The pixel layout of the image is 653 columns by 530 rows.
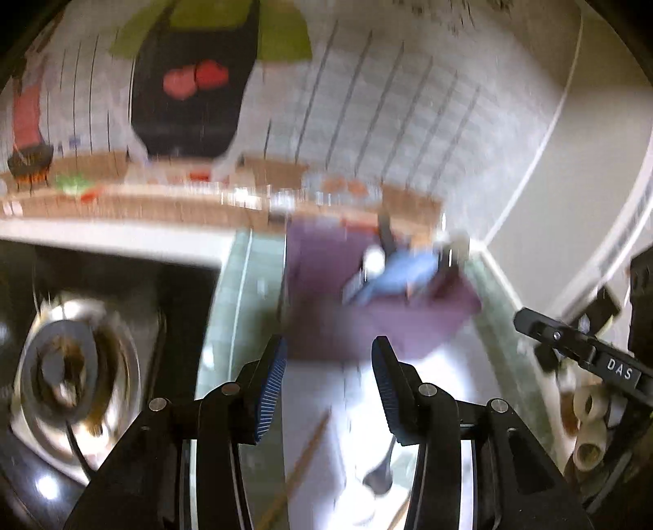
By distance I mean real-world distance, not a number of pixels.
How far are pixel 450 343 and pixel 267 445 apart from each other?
26.6cm

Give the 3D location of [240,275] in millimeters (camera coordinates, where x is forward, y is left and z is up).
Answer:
(289, 104, 1)

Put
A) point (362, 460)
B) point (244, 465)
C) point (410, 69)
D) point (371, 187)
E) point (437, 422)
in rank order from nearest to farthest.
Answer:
1. point (437, 422)
2. point (244, 465)
3. point (362, 460)
4. point (410, 69)
5. point (371, 187)

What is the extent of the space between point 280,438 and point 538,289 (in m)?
0.42

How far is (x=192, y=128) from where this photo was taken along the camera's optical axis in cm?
24.0

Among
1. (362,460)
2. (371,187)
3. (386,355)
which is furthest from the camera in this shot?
(371,187)

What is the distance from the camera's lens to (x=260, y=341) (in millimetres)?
242

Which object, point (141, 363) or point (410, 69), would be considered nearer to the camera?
point (141, 363)

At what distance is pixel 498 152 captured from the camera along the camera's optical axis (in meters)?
0.29

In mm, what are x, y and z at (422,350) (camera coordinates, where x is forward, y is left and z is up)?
(248, -101, -80)

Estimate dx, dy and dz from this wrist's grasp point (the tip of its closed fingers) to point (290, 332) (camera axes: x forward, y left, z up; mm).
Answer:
(64, 29, -10)

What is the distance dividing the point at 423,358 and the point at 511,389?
18.1cm

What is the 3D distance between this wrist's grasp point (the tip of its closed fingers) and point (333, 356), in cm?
11.1

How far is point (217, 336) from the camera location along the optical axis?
228mm

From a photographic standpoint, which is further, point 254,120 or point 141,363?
point 254,120

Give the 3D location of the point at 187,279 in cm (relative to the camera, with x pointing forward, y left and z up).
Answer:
(26.3, 16.5, -0.5)

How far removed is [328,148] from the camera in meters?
0.29

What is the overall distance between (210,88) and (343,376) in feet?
1.18

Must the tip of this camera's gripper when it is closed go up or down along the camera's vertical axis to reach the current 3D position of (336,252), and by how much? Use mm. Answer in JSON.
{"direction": "up", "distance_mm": 57}

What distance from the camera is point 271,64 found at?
0.661 ft

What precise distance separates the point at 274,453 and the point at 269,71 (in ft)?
1.26

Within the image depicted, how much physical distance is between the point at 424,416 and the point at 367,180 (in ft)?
1.04

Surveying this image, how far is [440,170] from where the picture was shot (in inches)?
12.62

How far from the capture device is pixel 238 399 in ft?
0.23

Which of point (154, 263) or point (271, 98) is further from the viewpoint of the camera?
point (154, 263)

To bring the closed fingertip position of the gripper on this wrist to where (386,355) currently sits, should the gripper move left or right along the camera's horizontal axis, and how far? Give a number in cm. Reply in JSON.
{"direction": "right", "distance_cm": 2.4}

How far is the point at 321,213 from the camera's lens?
0.35 m
